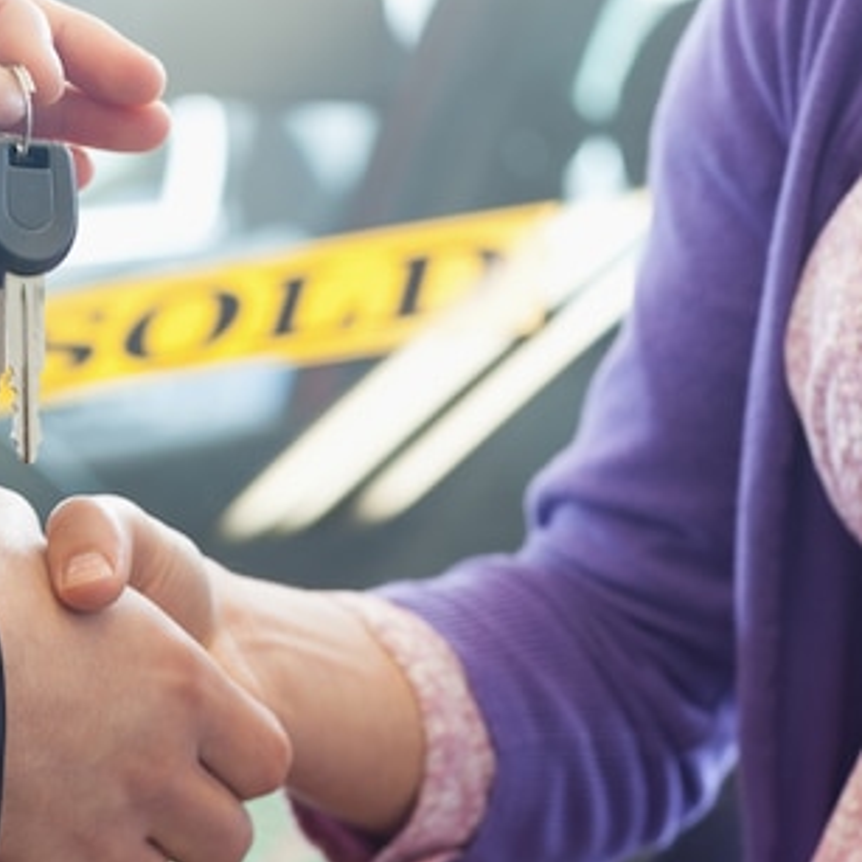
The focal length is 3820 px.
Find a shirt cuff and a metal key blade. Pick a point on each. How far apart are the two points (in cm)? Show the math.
Shirt cuff: at (442, 762), depth ~ 105.9 cm
Metal key blade: at (26, 357), depth ~ 88.2 cm
Gap in the image plane ~ 15.4 cm
Depth gap = 105.9 - 88.2 = 17.7 cm
Straight-line distance = sqrt(gap in the image plane**2 + depth gap**2) = sqrt(15.4**2 + 17.7**2) = 23.5 cm
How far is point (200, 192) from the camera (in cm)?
128.3
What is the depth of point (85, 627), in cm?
95.9
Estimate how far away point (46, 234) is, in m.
0.879
